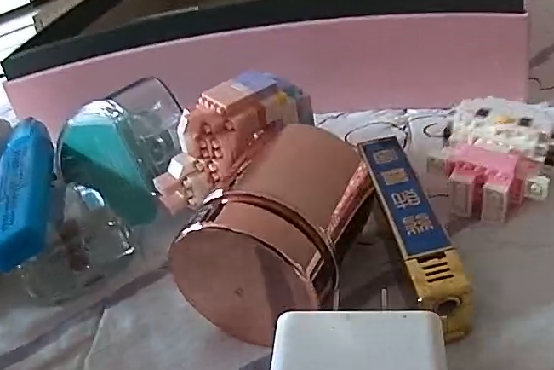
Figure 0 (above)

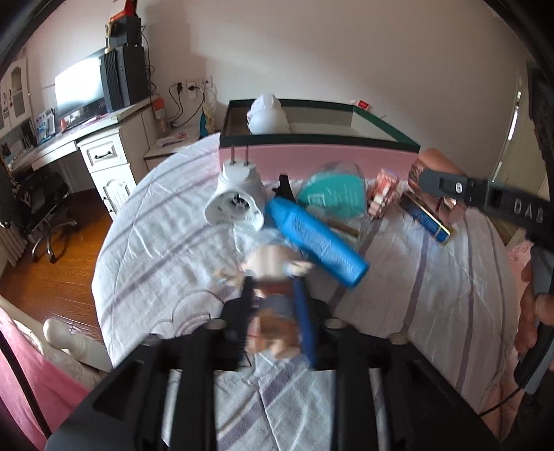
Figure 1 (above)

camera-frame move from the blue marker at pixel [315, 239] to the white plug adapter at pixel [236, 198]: 6 cm to the left, 3 cm up and 4 cm forward
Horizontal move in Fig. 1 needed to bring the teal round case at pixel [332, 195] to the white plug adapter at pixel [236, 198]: left.
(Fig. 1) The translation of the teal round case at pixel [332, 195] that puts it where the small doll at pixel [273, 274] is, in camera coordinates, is 5 cm to the left, 6 cm down and 7 cm back.
